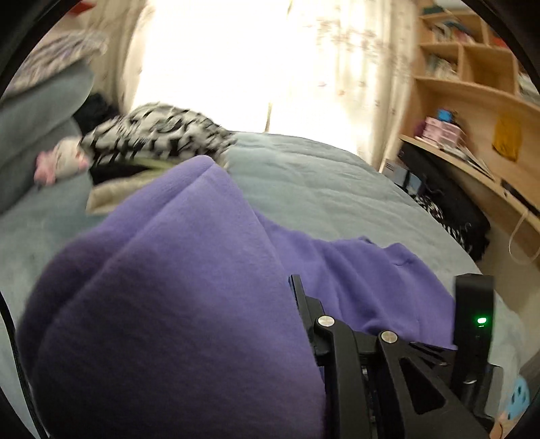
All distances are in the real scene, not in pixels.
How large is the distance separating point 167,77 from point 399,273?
145.2cm

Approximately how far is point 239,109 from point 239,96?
9.0 centimetres

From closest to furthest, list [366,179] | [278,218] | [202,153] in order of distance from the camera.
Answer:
[202,153] < [278,218] < [366,179]

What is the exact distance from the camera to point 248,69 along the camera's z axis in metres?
0.980

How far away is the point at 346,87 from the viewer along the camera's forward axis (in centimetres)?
103.1

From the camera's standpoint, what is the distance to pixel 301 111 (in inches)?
45.37

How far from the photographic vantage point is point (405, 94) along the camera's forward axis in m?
0.957

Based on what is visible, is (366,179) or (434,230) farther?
(366,179)

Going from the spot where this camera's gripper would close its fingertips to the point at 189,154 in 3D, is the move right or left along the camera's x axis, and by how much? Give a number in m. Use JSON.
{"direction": "left", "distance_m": 0.141}

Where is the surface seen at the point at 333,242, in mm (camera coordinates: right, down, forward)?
(92, 19, 284)

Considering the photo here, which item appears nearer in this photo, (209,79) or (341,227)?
(341,227)

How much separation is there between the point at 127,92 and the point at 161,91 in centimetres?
24.7

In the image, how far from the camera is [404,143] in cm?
105.6

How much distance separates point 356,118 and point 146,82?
1376mm

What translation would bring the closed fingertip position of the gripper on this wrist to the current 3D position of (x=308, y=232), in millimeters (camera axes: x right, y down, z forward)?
(74, -28, 254)

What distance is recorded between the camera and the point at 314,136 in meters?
1.242

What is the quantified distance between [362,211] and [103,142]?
0.620 m

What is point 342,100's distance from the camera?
3.564ft

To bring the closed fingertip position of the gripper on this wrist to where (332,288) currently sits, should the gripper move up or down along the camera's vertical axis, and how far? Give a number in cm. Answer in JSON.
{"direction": "down", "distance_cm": 3.0}

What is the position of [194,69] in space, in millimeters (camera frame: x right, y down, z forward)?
(-451, -972, 923)

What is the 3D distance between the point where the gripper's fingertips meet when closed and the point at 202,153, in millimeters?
295

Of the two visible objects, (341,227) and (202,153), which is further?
(341,227)

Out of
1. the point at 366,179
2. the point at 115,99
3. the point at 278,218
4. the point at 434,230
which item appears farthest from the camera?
the point at 115,99

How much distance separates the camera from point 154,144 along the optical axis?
11.84 inches

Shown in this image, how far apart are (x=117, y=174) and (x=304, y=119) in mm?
1178

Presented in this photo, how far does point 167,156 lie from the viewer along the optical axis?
31.9cm

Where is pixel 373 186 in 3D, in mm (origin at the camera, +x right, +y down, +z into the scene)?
(395, -162, 705)
